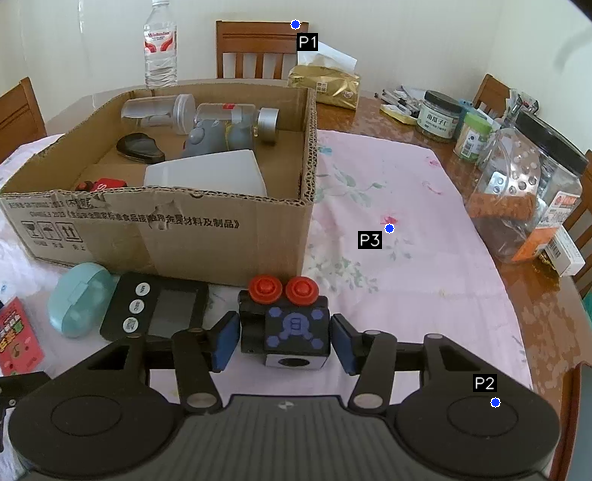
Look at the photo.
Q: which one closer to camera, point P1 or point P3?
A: Point P3
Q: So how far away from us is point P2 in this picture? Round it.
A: Roughly 5 cm
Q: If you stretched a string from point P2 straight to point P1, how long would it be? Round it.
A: Roughly 128 cm
